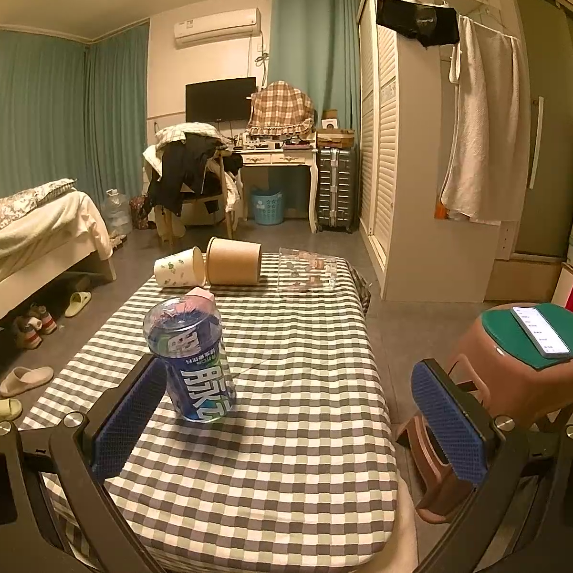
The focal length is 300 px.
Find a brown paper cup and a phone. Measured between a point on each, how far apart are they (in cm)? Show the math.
Brown paper cup: at (233, 261), depth ≈ 48.4 cm
Phone: at (527, 315), depth ≈ 45.0 cm
Offset across the image ≈ 58.7 cm
Depth offset = 48.4 − 45.0 = 3.4 cm
Total distance = √(offset across the image² + depth offset²) = √(58.7² + 3.4²) = 58.8 cm
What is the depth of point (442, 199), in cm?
118.9
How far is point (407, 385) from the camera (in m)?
0.93
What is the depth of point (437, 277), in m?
1.37
